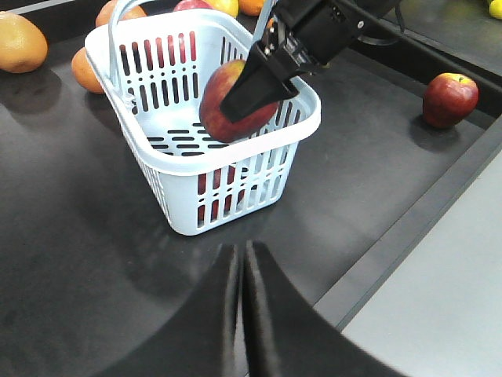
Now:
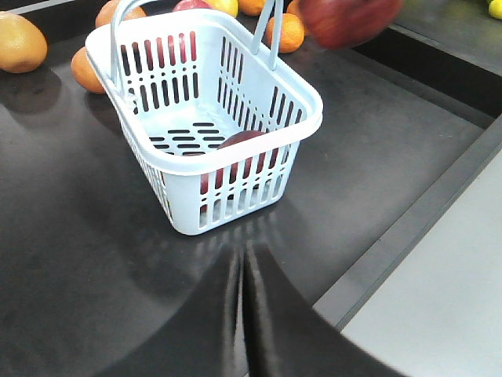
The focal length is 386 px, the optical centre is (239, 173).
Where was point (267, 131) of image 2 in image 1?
[265, 132]
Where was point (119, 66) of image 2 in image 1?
[117, 65]
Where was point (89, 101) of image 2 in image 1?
[89, 101]
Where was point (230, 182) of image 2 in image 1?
[229, 183]
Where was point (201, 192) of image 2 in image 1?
[199, 193]
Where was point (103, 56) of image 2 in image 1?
[102, 56]
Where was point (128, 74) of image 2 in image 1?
[127, 74]
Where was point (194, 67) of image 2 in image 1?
[193, 67]
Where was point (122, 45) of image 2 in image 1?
[122, 45]
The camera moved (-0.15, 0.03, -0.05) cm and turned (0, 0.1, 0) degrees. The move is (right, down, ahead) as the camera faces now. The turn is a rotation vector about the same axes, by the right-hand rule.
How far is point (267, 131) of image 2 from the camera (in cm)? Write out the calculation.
In image 1: (265, 132)
Lens distortion: small
Without the rotation = (265, 132) rotated by (0, -0.1, 0) degrees = (264, 132)
Parallax in x = 264 - 267 = -3 px, too small to triangulate
Depth by eye ≈ 50.7 cm
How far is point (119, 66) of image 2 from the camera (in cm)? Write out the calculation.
In image 1: (117, 65)
Lens distortion: small
Without the rotation = (117, 65) rotated by (0, -0.1, 0) degrees = (116, 65)
Parallax in x = 116 - 119 = -3 px, too small to triangulate
Depth by eye ≈ 39.6 cm
